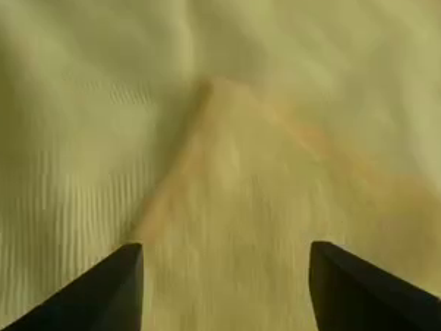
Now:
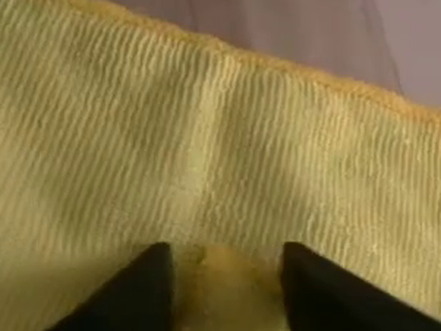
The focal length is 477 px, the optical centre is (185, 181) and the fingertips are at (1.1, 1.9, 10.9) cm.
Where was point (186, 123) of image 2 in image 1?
[172, 9]
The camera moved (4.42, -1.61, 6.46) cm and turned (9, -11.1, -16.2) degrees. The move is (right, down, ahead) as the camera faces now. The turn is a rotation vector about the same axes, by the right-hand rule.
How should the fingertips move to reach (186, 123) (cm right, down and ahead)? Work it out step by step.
Match in image 1: (172, 9)
Lens distortion: small
With the camera's turn undone = (172, 9) rotated by (-9, 11.1, 16.2) degrees = (300, 102)
Shift in x = 300 − 186 = 114 px
Pixels from centre = 300 − 185 = 115 px
Depth = (focal length × move right − pixels from centre × move ahead) ÷ shift = (477 × 4.42 − 115 × 6.46) ÷ 114 = (2108.34 − 742.9) ÷ 114 = 1365.44 ÷ 114 = 12.0 cm
Right of the camera = (x − centre x) × depth ÷ focal length = (186 − 185) × 12.0 ÷ 477 = 0.0 cm
Down from the camera = (y − centre y) × depth ÷ focal length = (123 − 181) × 12.0 ÷ 477 = -1.5 cm
From the fingertips = (right, down, depth) − fingertips = (0.0, -1.5, 12.0) − (1.1, 1.9, 10.9) = (-1.1, -3.4, 1.1) cm
Is that point where the fingertips would close? no
